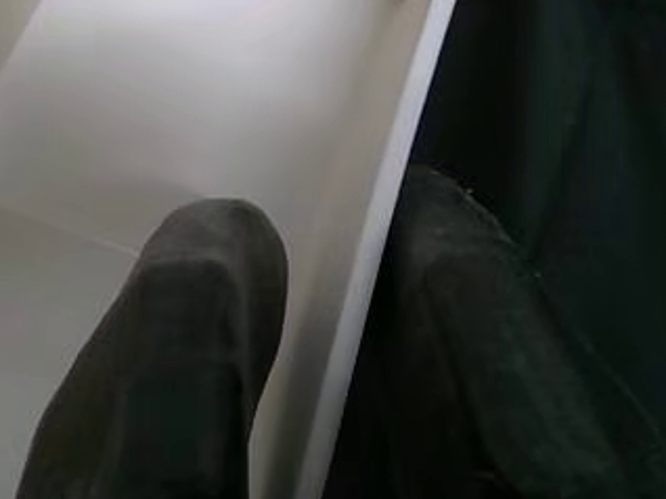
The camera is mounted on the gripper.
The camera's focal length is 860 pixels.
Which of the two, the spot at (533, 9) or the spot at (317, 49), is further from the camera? the spot at (533, 9)
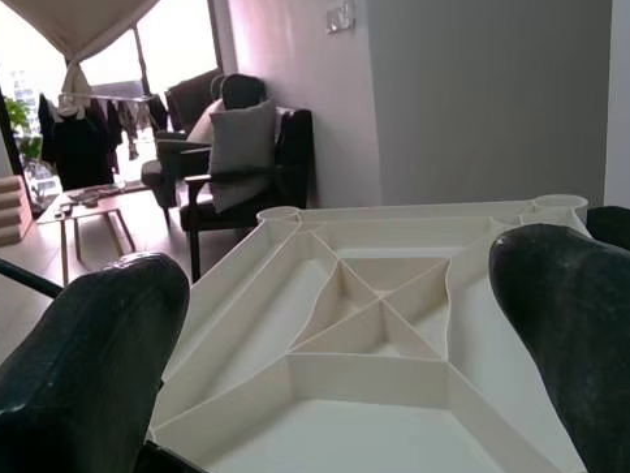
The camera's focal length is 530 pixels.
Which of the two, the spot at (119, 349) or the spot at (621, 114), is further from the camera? the spot at (621, 114)
